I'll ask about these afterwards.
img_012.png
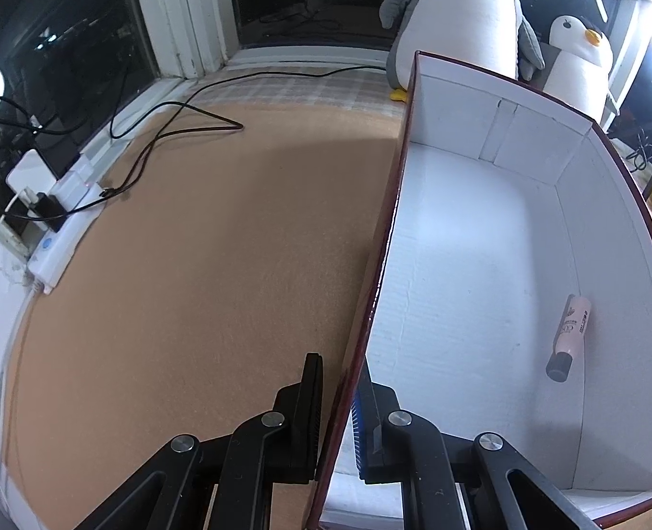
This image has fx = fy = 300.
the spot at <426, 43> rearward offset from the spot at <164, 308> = 7.0 centimetres
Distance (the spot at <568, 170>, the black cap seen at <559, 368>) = 20.8 centimetres
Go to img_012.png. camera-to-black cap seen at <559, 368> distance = 15.7 centimetres
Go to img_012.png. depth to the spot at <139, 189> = 26.6 centimetres
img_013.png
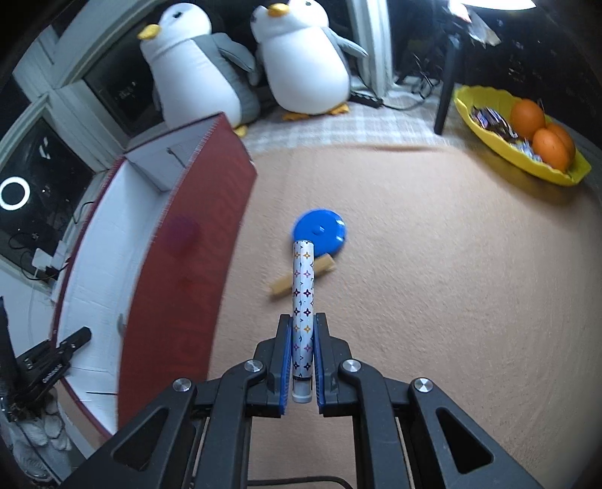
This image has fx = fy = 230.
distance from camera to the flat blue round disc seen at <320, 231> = 21.3 centimetres
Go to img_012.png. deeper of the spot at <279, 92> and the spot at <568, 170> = the spot at <279, 92>
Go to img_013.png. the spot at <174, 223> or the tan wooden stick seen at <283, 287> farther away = the tan wooden stick seen at <283, 287>
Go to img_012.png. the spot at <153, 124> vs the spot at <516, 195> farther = the spot at <153, 124>
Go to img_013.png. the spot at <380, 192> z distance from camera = 23.3 centimetres
